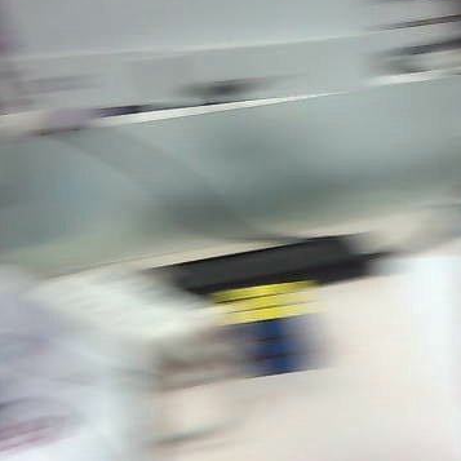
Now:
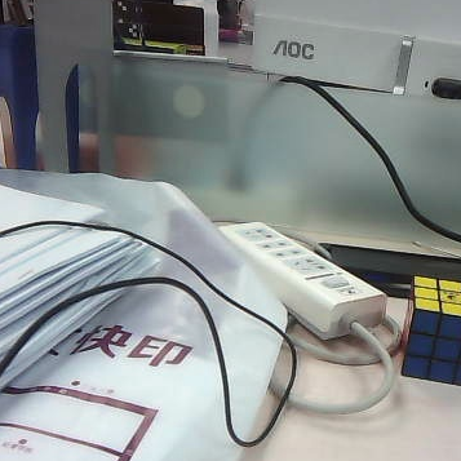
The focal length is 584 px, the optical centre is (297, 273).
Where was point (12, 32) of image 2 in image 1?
out of view
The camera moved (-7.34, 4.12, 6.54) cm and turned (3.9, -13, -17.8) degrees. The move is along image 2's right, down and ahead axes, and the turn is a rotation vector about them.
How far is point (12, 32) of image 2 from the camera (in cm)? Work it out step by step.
In image 1: out of view, so can't triangulate
Estimated depth: about 48.0 cm
